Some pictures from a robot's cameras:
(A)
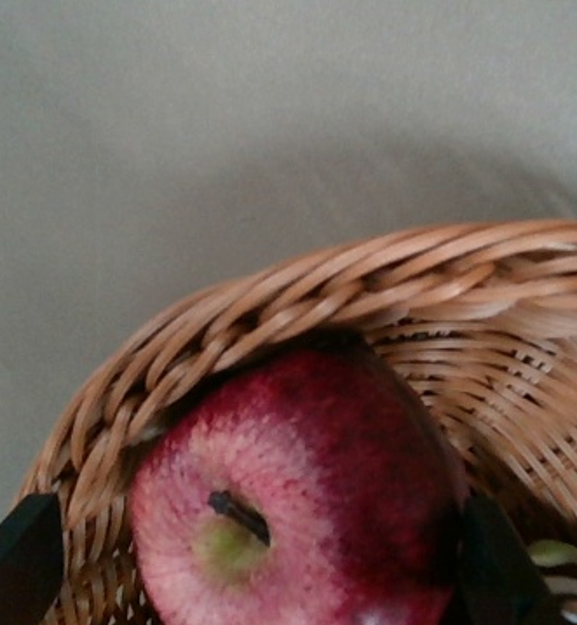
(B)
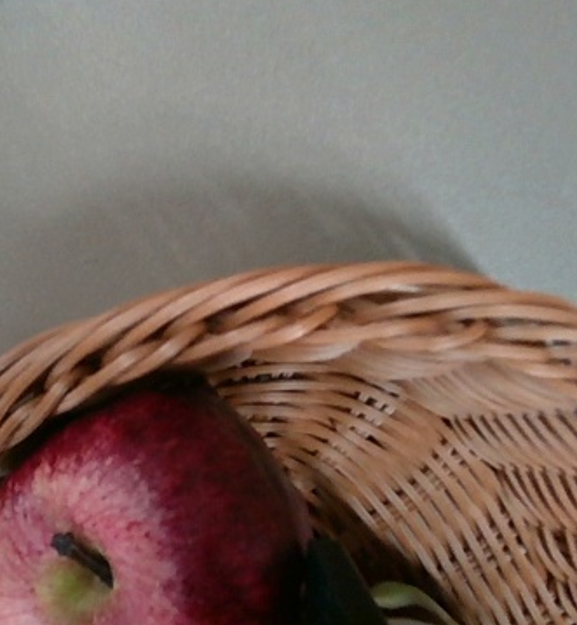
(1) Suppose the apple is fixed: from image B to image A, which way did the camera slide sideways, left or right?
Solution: left
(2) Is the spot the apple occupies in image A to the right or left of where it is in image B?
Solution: right
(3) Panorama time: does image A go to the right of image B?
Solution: no
